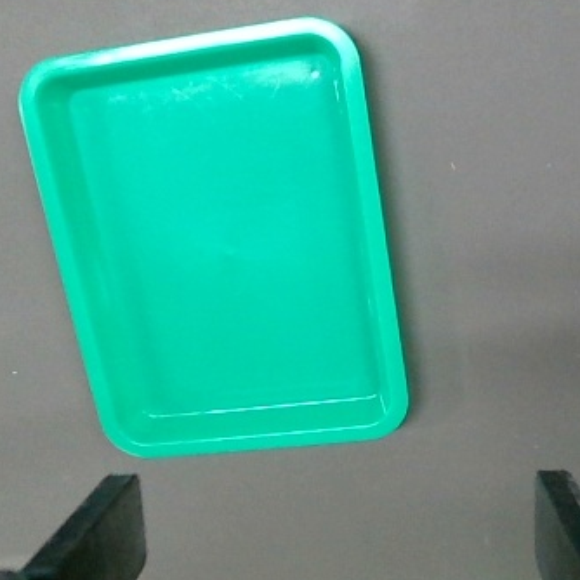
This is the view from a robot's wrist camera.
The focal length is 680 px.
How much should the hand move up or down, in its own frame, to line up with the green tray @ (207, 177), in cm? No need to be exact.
10 cm up

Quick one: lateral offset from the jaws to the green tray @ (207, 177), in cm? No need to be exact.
13 cm to the left

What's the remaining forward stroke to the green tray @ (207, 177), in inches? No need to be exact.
Around 15 in

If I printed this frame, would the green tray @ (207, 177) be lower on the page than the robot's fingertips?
No

